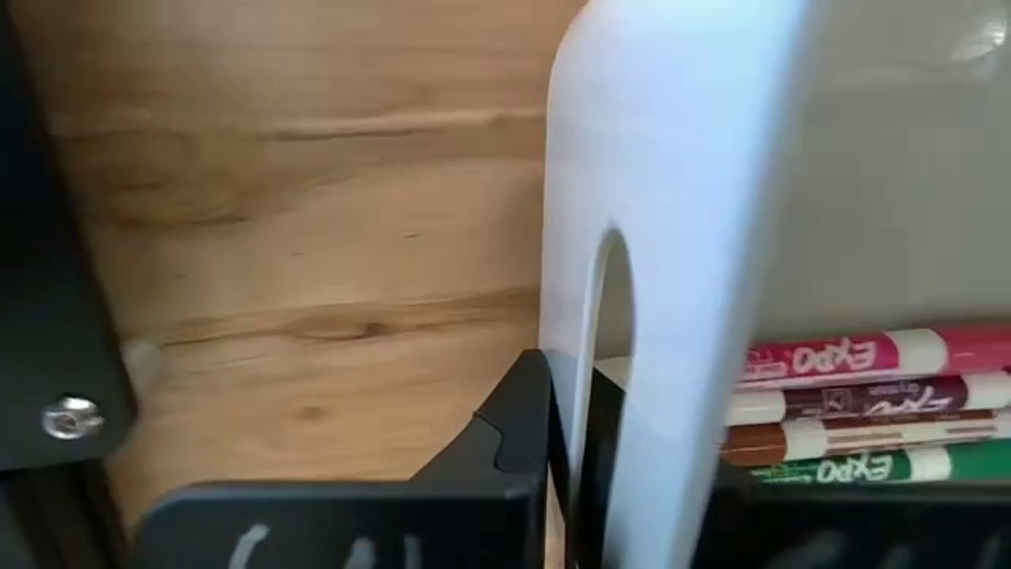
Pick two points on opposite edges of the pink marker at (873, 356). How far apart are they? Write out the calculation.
True size: about 1.3 cm
Edges: (872, 334), (876, 380)
Size in pixels = sqrt((876 - 872)^2 + (380 - 334)^2) = 46 px
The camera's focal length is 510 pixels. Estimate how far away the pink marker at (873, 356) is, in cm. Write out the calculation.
Depth = focal length * true size / size in pixels = 510 * 1.3 / 46 = 14.4 cm
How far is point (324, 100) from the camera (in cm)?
10.9
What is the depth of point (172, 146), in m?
0.107
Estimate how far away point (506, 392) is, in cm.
8.2
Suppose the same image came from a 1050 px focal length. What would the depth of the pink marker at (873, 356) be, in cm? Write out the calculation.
Depth = focal length * true size / size in pixels = 1050 * 1.3 / 46 = 29.7 cm
